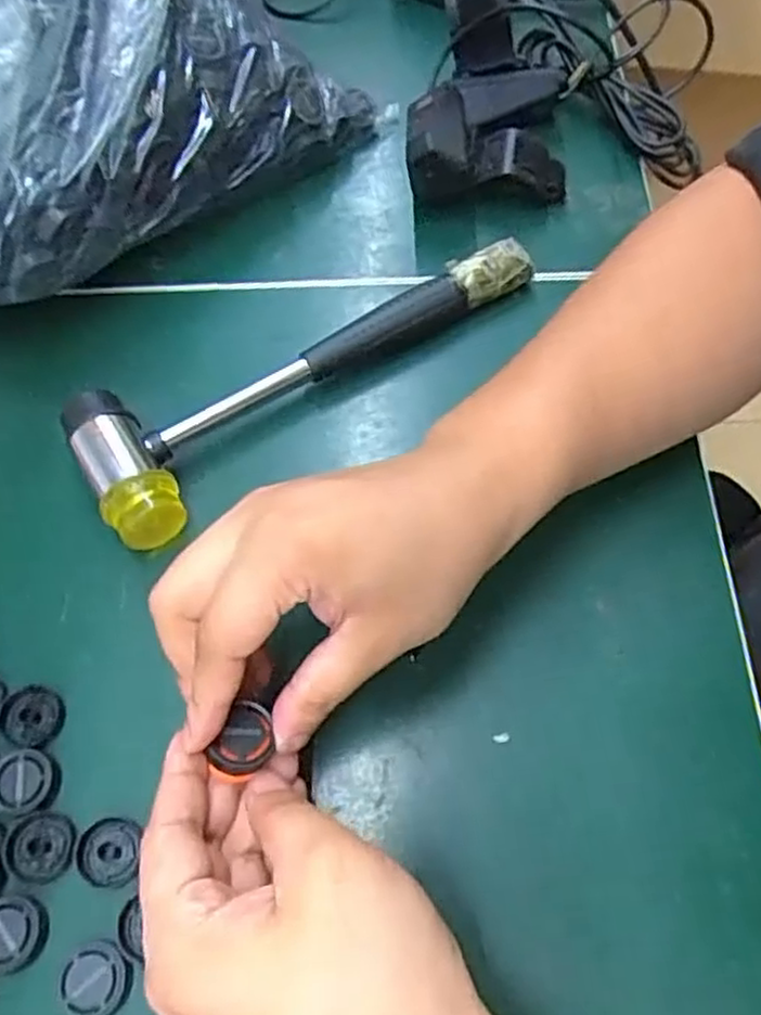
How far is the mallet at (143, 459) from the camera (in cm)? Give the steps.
Endpoints: (69, 445), (532, 277)
True span ≈ 25.3 cm
Apparent span = sqrt((532 - 69)^2 + (445 - 277)^2) = 493 px
Focal length ≈ 780 px
Distance = focal length * true span / apparent span = 780 * 25.3 / 493 = 40.0 cm
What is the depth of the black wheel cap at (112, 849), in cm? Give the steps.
Endpoints: (108, 818), (108, 888)
True span ≈ 2.7 cm
Apparent span = 888 - 818 = 70 px
Distance = focal length * true span / apparent span = 780 * 2.7 / 70 = 30.1 cm
